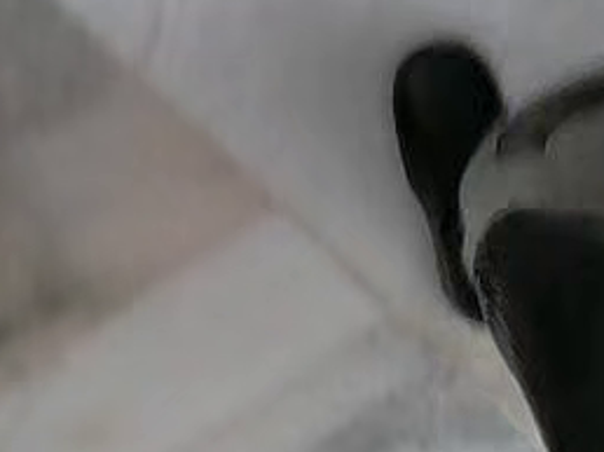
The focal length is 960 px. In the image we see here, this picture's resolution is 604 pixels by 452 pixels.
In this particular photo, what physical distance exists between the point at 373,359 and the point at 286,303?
0.07 m

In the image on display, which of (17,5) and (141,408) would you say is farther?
(141,408)

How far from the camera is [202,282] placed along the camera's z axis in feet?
2.19

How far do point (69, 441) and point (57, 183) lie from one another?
0.655 feet

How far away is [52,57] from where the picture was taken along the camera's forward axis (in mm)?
622

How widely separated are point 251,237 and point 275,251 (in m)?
0.02

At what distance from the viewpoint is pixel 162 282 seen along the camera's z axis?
66.7cm

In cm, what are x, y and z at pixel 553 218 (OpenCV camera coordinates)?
(2.5, -0.1, 10.0)

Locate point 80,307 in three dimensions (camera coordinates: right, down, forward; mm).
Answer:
(-160, 60, 672)

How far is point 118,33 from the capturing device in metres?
0.62

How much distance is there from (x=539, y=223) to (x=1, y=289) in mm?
619

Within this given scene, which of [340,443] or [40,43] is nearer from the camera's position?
[40,43]

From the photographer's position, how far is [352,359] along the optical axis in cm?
68.4

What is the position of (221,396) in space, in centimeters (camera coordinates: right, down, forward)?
(-6.0, 12.3, 69.2)

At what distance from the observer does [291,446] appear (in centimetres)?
70.3

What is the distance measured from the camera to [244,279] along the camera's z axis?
26.24 inches

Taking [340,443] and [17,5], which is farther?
[340,443]

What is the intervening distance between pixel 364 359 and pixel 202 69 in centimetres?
23.2

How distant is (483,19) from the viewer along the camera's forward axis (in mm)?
625

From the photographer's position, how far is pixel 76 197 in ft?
2.13

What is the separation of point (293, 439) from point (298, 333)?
0.08m
